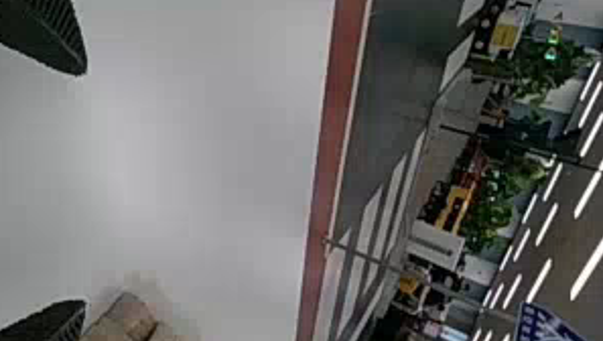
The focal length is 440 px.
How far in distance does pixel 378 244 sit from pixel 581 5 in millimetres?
7404

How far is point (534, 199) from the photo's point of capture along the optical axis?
10.33 m

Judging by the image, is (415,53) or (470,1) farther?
(470,1)

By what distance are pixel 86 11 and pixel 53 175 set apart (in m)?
0.09

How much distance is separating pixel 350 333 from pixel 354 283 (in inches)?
52.73

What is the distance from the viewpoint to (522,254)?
962.1 cm

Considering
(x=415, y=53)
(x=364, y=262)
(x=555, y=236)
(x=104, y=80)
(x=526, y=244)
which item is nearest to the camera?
(x=104, y=80)

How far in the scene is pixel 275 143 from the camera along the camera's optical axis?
1.610ft

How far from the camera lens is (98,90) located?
255 mm

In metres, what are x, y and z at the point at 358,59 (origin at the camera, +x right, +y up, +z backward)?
(0.375, 0.747, -3.050)

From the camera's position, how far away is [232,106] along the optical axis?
0.39 metres

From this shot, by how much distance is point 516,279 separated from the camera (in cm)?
924.9

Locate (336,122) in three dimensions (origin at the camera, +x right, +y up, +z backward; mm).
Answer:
(226, 322, -3041)

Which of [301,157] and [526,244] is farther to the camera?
[526,244]

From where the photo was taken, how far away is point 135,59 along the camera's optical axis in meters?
0.27

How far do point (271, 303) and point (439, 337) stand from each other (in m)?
9.68

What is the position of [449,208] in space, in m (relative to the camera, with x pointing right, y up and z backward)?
(2.661, -0.689, -8.212)

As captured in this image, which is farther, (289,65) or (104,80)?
(289,65)

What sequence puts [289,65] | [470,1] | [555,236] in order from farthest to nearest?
[555,236] → [470,1] → [289,65]

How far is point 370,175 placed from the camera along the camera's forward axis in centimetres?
426.2

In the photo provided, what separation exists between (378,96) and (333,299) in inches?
85.06

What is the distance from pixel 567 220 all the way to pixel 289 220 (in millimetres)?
8373

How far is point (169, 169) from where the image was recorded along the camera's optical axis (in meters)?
0.34
